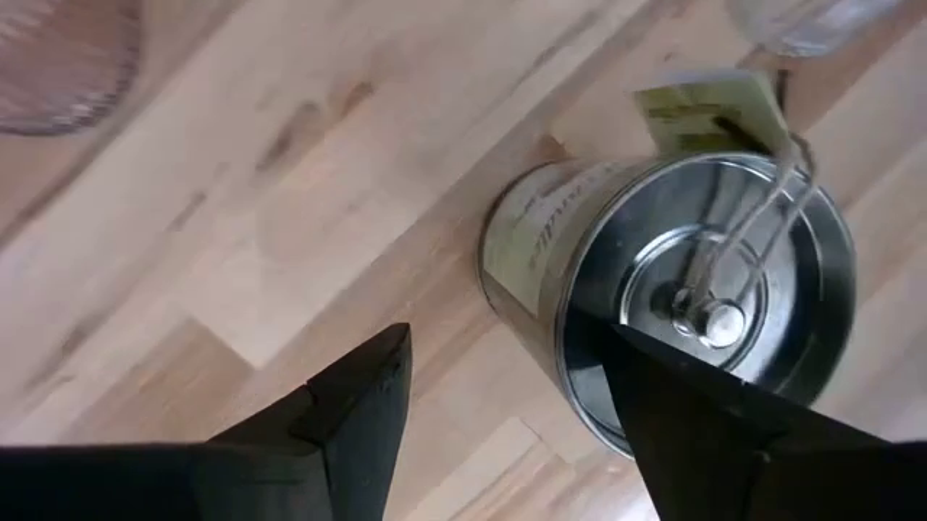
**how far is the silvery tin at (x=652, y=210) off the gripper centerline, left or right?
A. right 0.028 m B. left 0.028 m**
A. right 0.028 m

